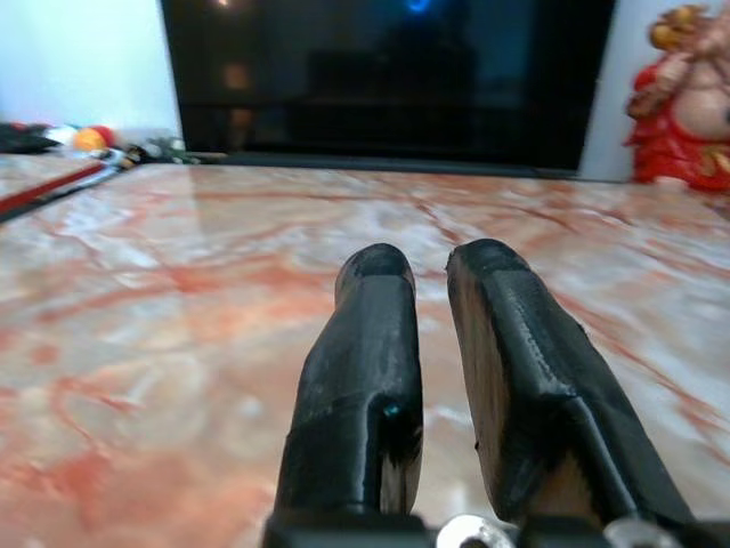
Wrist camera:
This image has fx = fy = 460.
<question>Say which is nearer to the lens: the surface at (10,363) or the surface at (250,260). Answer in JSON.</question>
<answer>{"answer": "surface at (10,363)"}</answer>
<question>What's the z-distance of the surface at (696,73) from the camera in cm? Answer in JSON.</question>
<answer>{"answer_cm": 95.7}</answer>
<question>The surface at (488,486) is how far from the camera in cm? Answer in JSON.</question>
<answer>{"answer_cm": 7.7}</answer>
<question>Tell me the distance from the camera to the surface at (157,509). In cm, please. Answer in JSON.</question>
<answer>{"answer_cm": 22.1}</answer>
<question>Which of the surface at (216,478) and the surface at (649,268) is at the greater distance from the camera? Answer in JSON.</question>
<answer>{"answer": "surface at (649,268)"}</answer>
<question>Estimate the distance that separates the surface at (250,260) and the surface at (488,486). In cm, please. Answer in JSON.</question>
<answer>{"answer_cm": 41.7}</answer>
